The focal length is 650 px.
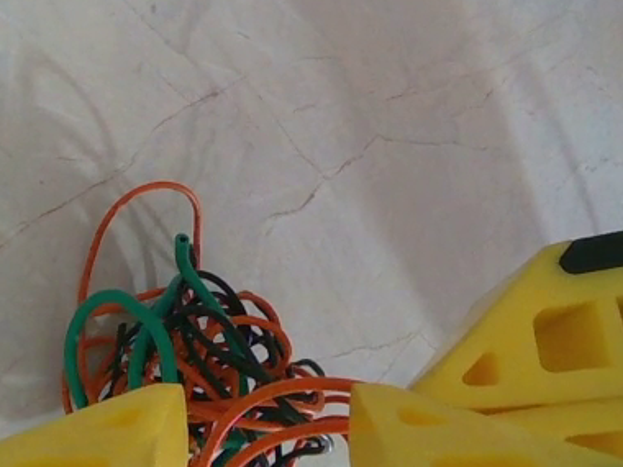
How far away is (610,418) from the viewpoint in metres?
0.102

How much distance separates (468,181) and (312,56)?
11.6 cm

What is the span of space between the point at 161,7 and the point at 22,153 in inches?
2.36

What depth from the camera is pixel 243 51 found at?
202mm

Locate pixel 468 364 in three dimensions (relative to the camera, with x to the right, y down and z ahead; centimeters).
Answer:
(2.5, 2.1, 10.9)

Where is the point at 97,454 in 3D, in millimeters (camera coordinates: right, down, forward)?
(-23, 24, 71)

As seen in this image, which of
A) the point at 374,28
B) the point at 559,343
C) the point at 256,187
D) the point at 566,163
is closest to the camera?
the point at 559,343

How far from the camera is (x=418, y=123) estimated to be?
0.276 m

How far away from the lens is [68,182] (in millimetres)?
160

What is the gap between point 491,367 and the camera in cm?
10.9

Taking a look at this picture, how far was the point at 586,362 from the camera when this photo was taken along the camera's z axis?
10.9cm

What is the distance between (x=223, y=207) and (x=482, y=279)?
16.7cm

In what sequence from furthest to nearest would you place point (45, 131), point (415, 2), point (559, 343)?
point (415, 2) > point (45, 131) > point (559, 343)

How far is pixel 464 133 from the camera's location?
305 millimetres

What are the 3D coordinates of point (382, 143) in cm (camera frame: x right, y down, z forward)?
(2.8, -3.6, 25.8)

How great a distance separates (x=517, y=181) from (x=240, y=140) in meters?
0.194

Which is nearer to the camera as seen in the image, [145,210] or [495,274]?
[145,210]

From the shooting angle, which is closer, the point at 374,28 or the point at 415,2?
the point at 374,28

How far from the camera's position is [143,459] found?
0.229 feet

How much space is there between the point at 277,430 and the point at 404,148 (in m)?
0.162

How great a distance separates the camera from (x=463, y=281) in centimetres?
30.8

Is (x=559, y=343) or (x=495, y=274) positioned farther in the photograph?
(x=495, y=274)

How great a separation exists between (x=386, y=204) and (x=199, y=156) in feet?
0.311
